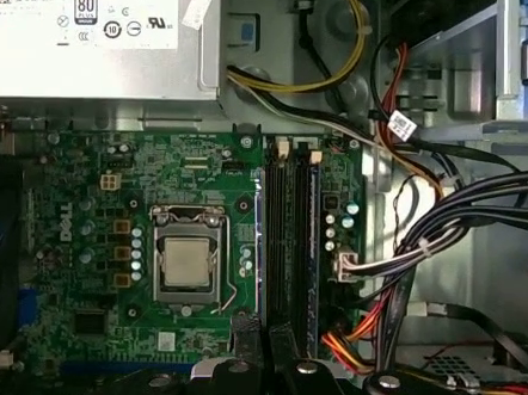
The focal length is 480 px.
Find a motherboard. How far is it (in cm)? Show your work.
Pixel: (160, 234)
Opposite edges: (27, 252), (329, 255)
Span in the image = sqrt((329 - 27)^2 + (255 - 252)^2) = 302 px
True span: about 20.4 cm
Depth = focal length * true span / span in the image = 480 * 20.4 / 302 = 32.4 cm
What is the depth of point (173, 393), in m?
0.105
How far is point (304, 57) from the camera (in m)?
0.330
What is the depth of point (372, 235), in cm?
32.8
